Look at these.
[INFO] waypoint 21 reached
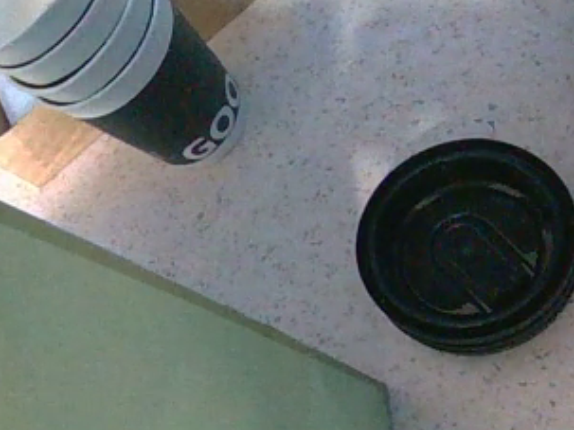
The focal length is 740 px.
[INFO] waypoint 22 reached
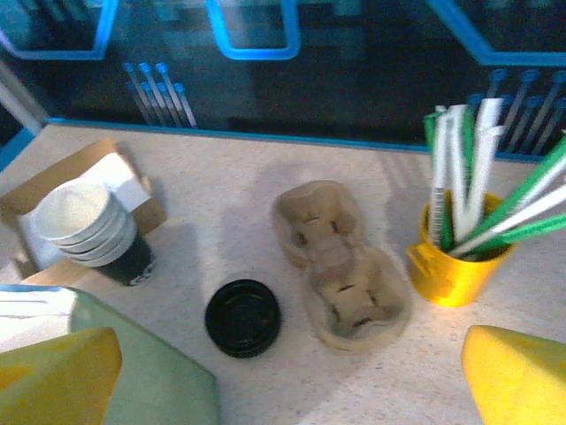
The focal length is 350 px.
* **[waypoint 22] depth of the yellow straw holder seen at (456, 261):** 33 centimetres
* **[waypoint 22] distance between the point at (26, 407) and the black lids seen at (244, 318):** 37 centimetres
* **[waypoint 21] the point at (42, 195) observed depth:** 51 centimetres
